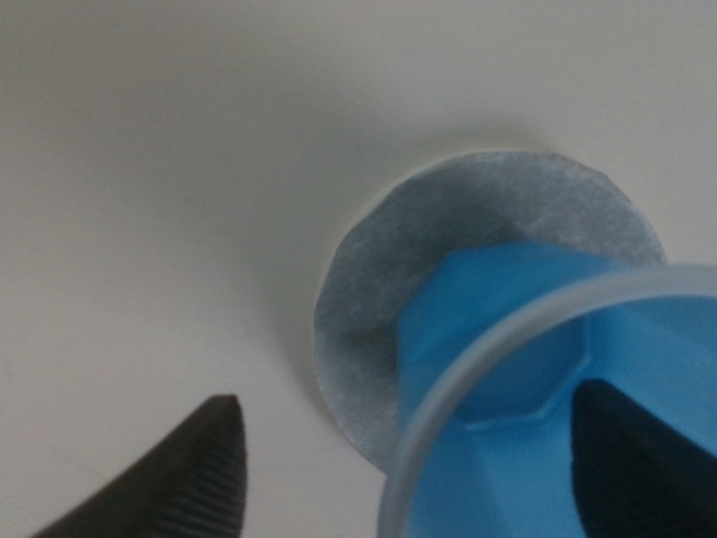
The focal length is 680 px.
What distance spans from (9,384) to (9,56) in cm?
7.2

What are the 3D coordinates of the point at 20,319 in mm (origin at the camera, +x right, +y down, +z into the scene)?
(-75, 11, 155)

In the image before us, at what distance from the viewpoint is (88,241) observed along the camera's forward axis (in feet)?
0.50

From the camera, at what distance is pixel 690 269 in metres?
0.17

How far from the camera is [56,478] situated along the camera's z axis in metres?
0.16

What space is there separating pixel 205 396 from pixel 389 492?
0.05 meters

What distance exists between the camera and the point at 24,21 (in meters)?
0.14

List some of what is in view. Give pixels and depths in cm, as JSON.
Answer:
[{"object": "mat", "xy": [408, 256], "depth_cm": 15.5}, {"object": "cup", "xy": [514, 323], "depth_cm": 15.7}]

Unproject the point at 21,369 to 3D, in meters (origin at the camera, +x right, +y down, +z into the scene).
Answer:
(-0.076, 0.023, 0.157)

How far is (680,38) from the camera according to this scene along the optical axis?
157 millimetres

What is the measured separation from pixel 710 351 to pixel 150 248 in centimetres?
13.9

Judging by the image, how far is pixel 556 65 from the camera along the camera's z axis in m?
0.15

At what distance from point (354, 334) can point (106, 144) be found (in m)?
0.07

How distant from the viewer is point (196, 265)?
0.16m

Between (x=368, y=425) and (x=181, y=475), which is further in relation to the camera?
(x=368, y=425)

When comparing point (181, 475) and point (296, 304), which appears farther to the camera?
point (296, 304)

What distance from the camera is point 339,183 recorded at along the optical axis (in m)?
0.15
